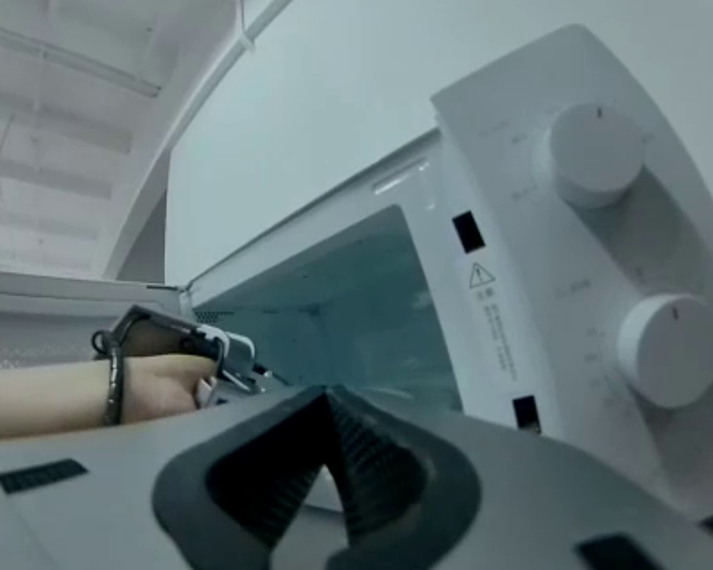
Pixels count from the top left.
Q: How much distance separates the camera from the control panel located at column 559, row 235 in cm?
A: About 9.9 centimetres.
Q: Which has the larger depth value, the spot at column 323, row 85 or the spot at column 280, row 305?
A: The spot at column 323, row 85.
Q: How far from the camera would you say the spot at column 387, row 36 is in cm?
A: About 57.1 centimetres.
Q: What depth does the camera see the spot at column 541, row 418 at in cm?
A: About 12.0 centimetres.
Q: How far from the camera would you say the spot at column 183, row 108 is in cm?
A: About 133.3 centimetres.
